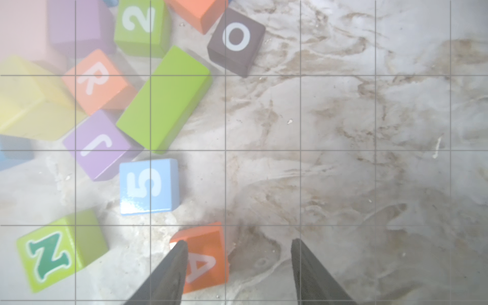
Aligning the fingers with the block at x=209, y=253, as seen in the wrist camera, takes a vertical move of 0.4cm down.
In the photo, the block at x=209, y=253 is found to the left of the gripper.
